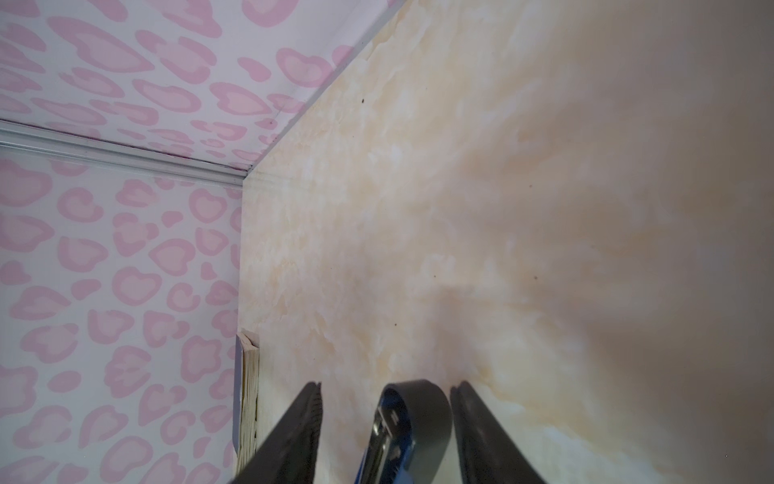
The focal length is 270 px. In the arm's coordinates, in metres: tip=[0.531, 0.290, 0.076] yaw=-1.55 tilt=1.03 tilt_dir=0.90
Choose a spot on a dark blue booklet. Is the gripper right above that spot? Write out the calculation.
Dark blue booklet: at (249, 398)
Where the gripper would land: (481, 361)
Error right in the image ≈ -0.397 m
Error up in the image ≈ -0.138 m
Image right, in the arm's axes = (cos(yaw), sin(yaw)) = (cos(-1.55), sin(-1.55)) = (0.021, -1.000)
Image up, in the arm's axes = (-sin(yaw), cos(yaw)) = (1.000, 0.021)
Move = error right · image right + error up · image up = -0.397 · (0.021, -1.000) + (-0.138) · (1.000, 0.021) = (-0.146, 0.394) m
Goal = tip + move = (0.531, 0.290) + (-0.146, 0.394) = (0.385, 0.684) m
Length of the move = √((-0.146)² + 0.394²) = 0.420 m
Lined up (within 0.02 m)? 0.420 ≥ 0.02, so no
